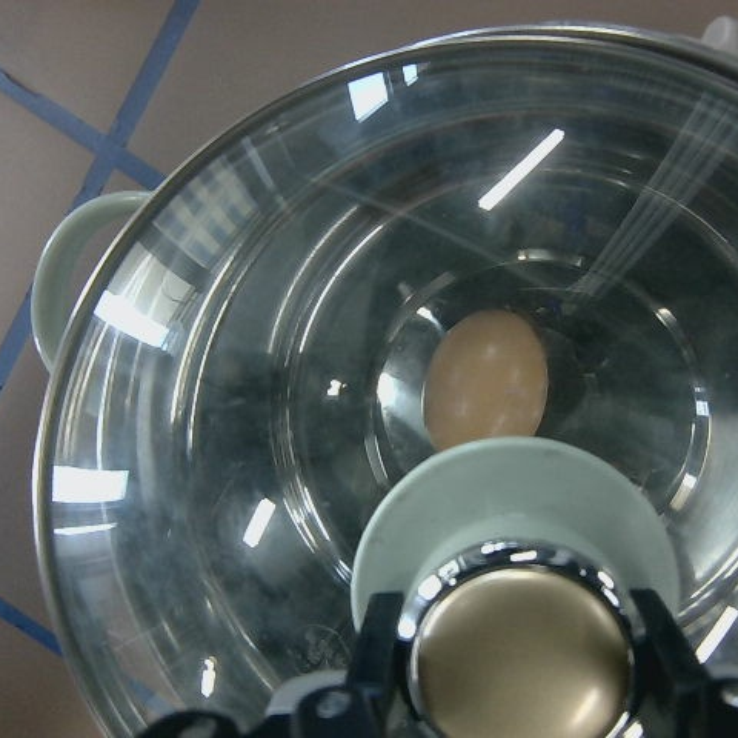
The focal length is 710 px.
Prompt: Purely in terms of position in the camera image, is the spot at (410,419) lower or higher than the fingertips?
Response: higher

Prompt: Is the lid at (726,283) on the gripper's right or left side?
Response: right

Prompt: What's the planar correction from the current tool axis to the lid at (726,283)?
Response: 8.2 cm right, then 8.0 cm up

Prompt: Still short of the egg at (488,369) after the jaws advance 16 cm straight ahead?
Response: nope

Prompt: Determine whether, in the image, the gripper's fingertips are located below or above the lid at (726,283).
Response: below

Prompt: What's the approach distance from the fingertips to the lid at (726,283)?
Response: 9.7 cm

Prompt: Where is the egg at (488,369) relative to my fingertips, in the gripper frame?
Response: 0.2 cm left, then 4.9 cm up, then 9.9 cm forward

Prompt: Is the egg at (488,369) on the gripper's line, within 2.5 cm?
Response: nope

